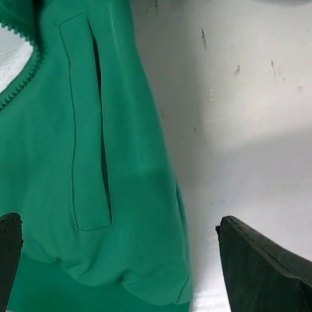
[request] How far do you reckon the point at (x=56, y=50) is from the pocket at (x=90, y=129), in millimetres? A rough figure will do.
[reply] 50 mm
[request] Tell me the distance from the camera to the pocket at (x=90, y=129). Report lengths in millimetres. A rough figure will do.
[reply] 210 mm
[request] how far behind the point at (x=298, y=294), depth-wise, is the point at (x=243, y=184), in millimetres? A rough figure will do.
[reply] 161 mm
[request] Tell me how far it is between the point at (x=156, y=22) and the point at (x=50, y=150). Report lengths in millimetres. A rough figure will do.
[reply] 102 mm
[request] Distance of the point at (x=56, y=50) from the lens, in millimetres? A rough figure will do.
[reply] 219 mm
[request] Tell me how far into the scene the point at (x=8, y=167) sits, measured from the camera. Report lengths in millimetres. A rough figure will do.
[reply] 235 mm
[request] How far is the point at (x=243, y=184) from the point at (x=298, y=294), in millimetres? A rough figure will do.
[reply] 163 mm
